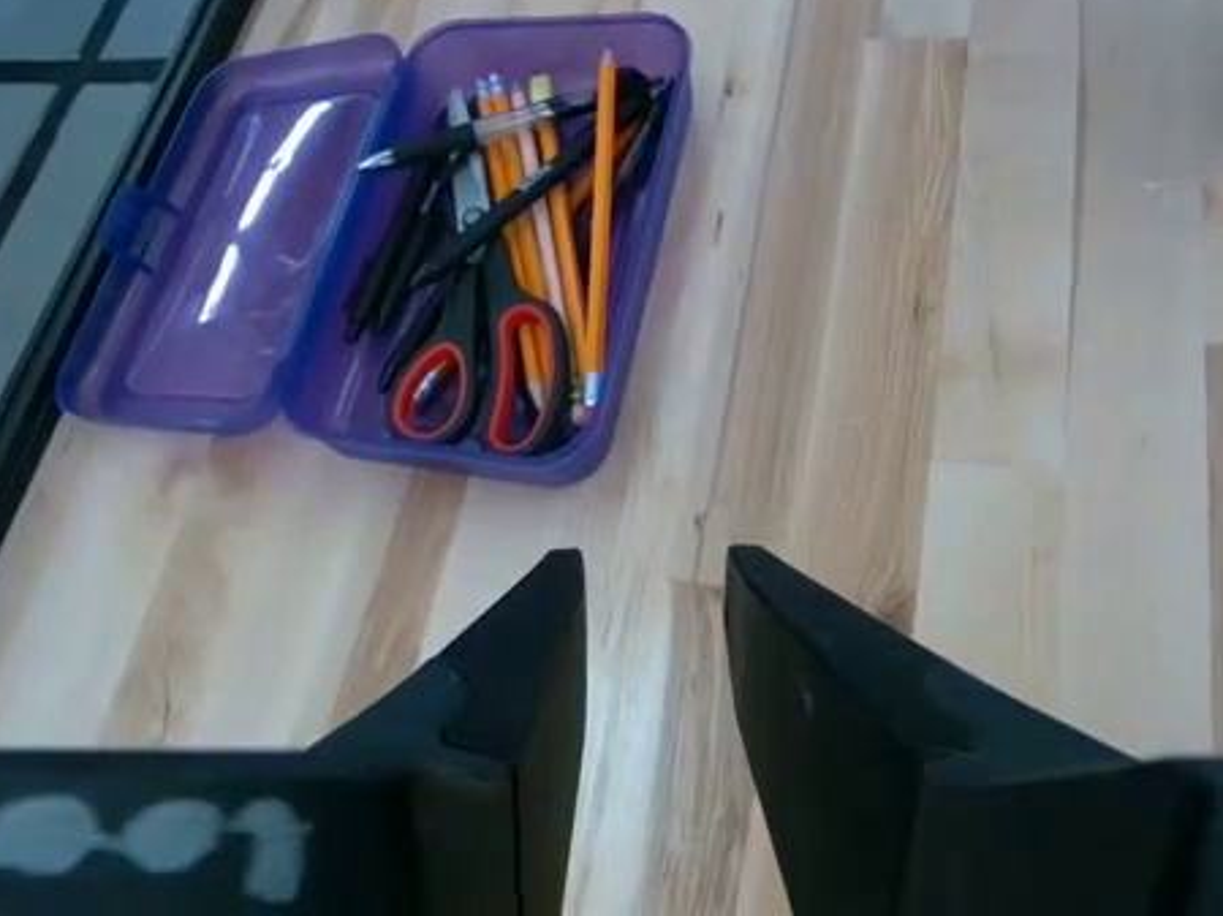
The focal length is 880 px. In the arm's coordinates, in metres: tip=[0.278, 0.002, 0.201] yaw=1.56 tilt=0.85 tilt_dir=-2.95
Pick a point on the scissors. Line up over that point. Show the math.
Scissors: at (463, 376)
Going straight down, the gripper lands at: (754, 776)
Error right in the image ≈ -0.098 m
Error up in the image ≈ 0.147 m
Image right, in the arm's axes = (cos(yaw), sin(yaw)) = (cos(1.56), sin(1.56)) = (0.011, 1.000)
Image up, in the arm's axes = (-sin(yaw), cos(yaw)) = (-1.000, 0.011)
Move = error right · image right + error up · image up = -0.098 · (0.011, 1.000) + 0.147 · (-1.000, 0.011) = (-0.148, -0.096) m
Goal = tip + move = (0.278, 0.002) + (-0.148, -0.096) = (0.130, -0.094) m
Distance to move = √((-0.148)² + (-0.096)²) = 0.176 m
Lined up to begin with (within 0.02 m)? 0.176 ≥ 0.02, so no
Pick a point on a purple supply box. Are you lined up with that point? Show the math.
Purple supply box: at (210, 349)
Going straight down, the gripper lands at: (754, 776)
Error right in the image ≈ -0.238 m
Error up in the image ≈ 0.196 m
Image right, in the arm's axes = (cos(yaw), sin(yaw)) = (cos(1.56), sin(1.56)) = (0.011, 1.000)
Image up, in the arm's axes = (-sin(yaw), cos(yaw)) = (-1.000, 0.011)
Move = error right · image right + error up · image up = -0.238 · (0.011, 1.000) + 0.196 · (-1.000, 0.011) = (-0.199, -0.236) m
Goal = tip + move = (0.278, 0.002) + (-0.199, -0.236) = (0.079, -0.234) m
Distance to move = √((-0.199)² + (-0.236)²) = 0.309 m
Lined up (within 0.02 m)? 0.309 ≥ 0.02, so no
